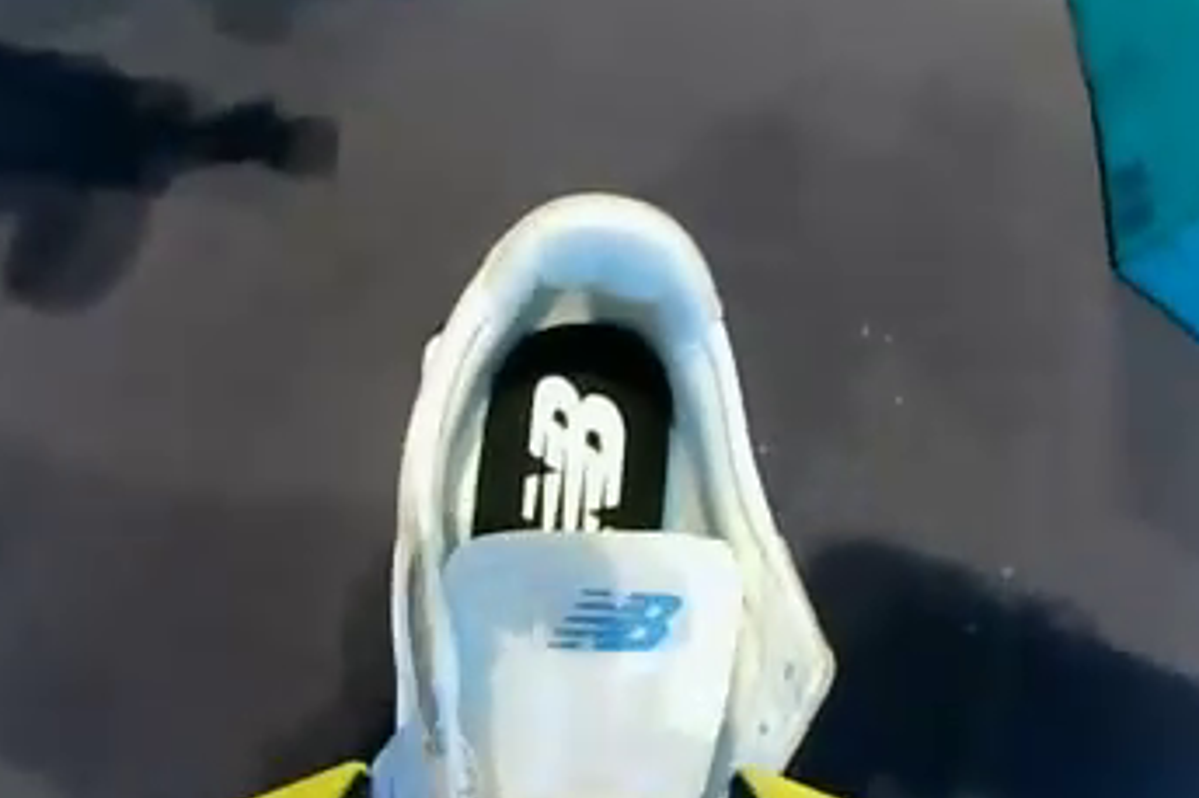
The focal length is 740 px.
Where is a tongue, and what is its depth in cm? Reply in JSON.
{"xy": [625, 730], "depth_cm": 15.0}
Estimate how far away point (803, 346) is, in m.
0.280
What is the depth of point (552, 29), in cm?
29.2
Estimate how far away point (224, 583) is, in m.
0.240
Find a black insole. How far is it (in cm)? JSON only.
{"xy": [580, 423], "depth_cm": 20.0}
